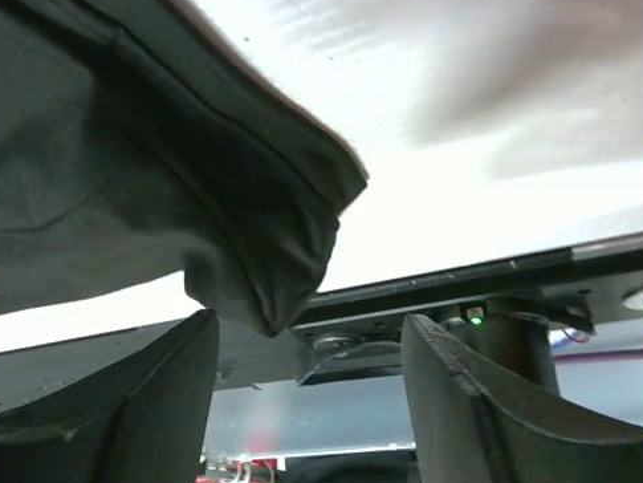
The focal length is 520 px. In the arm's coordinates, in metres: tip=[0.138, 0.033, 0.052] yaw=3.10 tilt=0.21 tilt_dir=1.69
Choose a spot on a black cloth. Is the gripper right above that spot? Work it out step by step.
Black cloth: pixel (90, 154)
Going straight down, the gripper lands at: (306, 198)
Offset right in the picture ≈ -0.060 m
Offset up in the picture ≈ 0.025 m
Picture right, in the arm's axes = (cos(yaw), sin(yaw)) = (cos(3.10), sin(3.10)) = (-0.999, 0.042)
Picture up, in the arm's axes = (-sin(yaw), cos(yaw)) = (-0.042, -0.999)
Move = offset right × picture right + offset up × picture up = -0.060 × (-0.999, 0.042) + 0.025 × (-0.042, -0.999) = (0.059, -0.027) m
Goal = tip + move = (0.138, 0.033) + (0.059, -0.027) = (0.197, 0.006) m
Distance to move = √(0.059² + (-0.027)²) = 0.065 m
Lined up (within 0.02 m)? 0.065 ≥ 0.02, so no
